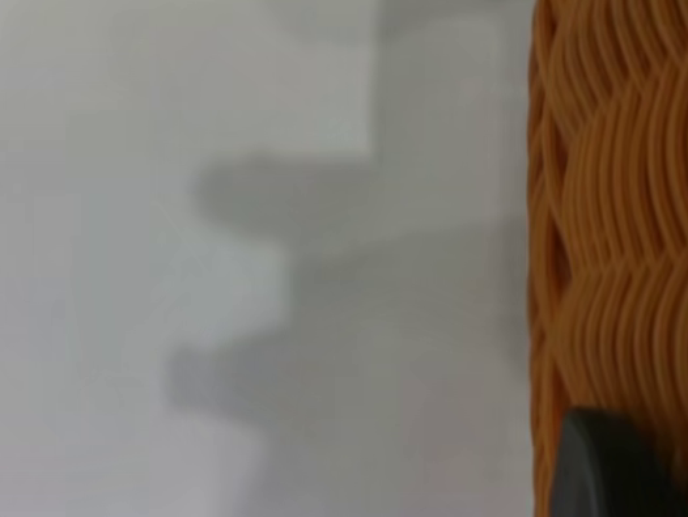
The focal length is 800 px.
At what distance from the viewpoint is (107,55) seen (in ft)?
1.035

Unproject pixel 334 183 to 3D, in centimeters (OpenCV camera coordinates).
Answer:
(-0.4, -2.9, 31.6)

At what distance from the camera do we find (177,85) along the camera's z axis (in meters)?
0.316

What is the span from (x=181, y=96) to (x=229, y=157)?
3.1 cm

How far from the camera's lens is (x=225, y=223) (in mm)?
318

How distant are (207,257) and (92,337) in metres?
0.057

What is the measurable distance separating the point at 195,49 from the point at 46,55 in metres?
0.059

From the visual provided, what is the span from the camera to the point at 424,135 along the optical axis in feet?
1.028

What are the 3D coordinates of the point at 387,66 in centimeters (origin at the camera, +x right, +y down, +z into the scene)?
(1.7, -7.5, 31.3)

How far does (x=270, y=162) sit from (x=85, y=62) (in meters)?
0.082

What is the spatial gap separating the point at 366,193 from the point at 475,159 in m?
0.044

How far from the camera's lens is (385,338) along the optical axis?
1.048 ft

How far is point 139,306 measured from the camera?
0.320 metres

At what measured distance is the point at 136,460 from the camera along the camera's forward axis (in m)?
0.323

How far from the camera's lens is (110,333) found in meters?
0.320

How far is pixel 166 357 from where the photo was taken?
1.055ft

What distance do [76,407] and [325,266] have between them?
11.6 centimetres

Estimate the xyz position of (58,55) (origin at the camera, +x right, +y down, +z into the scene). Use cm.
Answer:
(-11.2, -8.0, 31.6)
